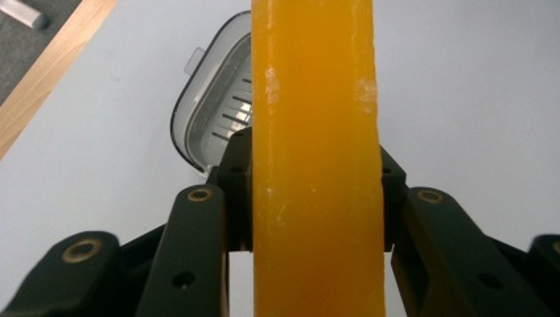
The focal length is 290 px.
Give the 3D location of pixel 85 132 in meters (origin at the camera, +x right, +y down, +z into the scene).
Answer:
(-0.181, -0.024, 0.265)

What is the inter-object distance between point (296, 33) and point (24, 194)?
0.303m

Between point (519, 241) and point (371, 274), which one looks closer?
point (371, 274)

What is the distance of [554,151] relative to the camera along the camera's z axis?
0.220 meters

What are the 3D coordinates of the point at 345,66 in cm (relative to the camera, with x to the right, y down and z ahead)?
(1.8, -2.5, 7.7)

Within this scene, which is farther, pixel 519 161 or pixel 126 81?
pixel 126 81

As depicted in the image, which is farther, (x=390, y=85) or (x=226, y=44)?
(x=390, y=85)

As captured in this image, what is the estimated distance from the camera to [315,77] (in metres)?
0.077

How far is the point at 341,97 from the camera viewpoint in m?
0.077

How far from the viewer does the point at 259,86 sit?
3.06 inches

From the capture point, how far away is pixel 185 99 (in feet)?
0.641

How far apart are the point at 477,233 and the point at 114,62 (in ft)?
1.044

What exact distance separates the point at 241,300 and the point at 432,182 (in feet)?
0.570

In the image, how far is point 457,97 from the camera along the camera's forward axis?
0.236m

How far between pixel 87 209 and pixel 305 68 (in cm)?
25.3

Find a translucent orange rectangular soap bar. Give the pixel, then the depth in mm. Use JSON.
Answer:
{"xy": [316, 164], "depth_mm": 75}

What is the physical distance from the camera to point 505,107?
0.756ft

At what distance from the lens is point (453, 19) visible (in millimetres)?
252
